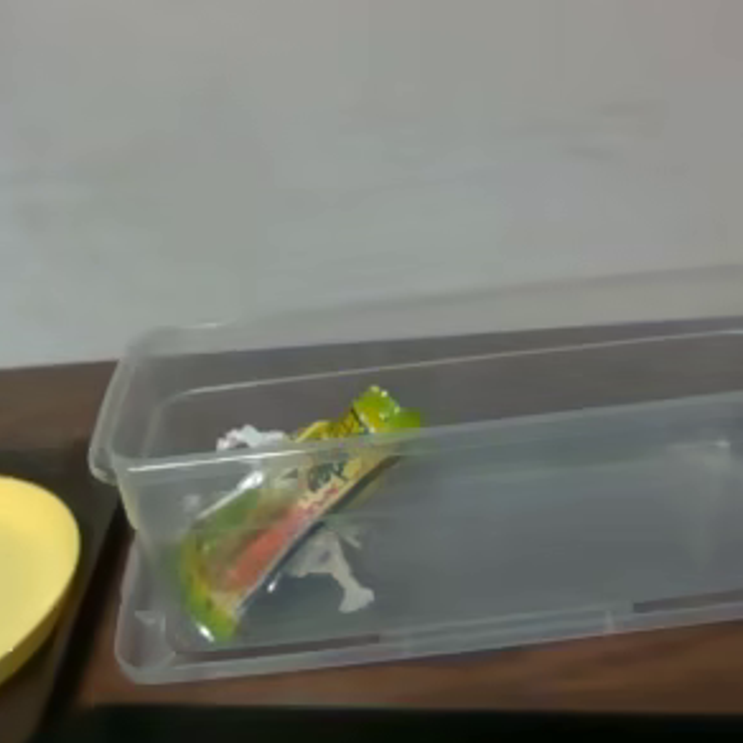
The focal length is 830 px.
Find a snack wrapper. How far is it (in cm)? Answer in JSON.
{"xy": [250, 530], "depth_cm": 33.4}
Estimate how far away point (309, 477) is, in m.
0.321
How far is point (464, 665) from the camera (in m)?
0.328
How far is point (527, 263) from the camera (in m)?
0.582
